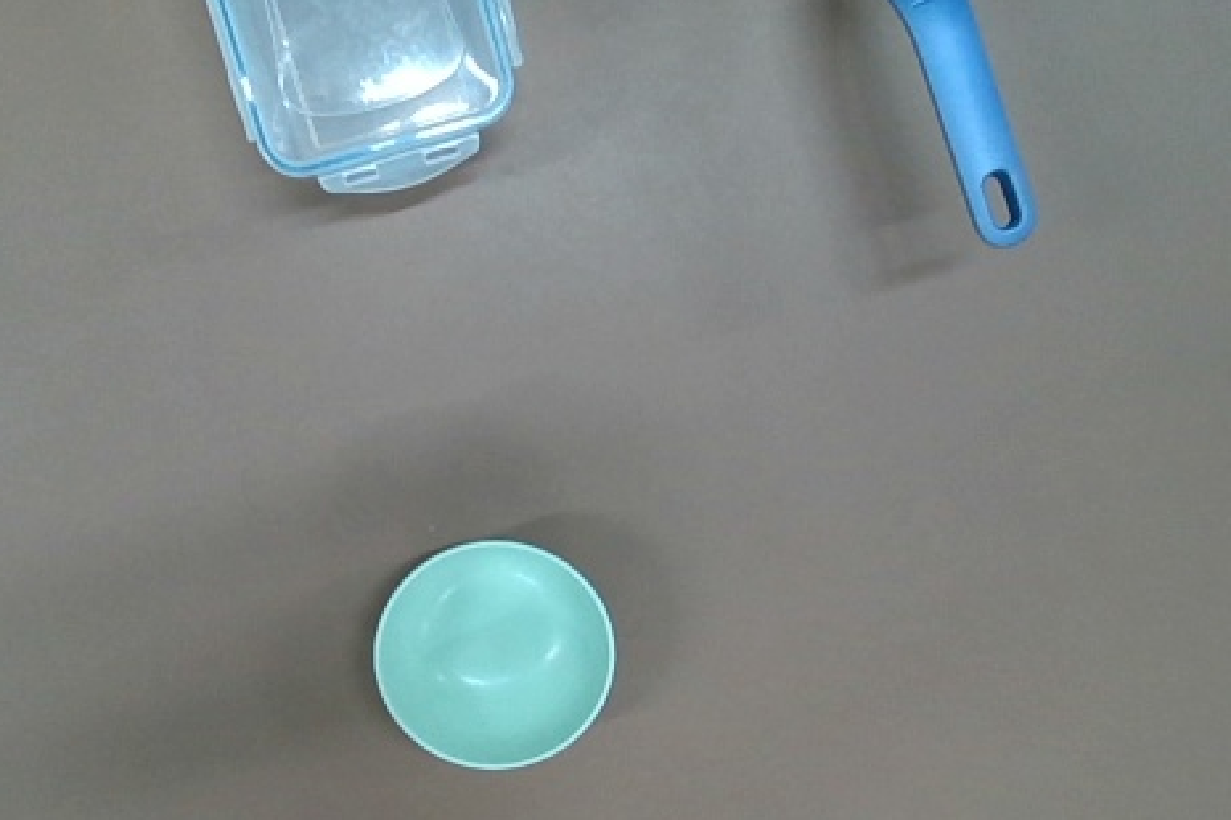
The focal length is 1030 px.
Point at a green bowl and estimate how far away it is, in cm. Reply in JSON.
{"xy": [493, 644], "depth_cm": 61.5}
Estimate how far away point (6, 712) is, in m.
0.617
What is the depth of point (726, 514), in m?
0.611
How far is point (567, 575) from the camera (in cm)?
58.9
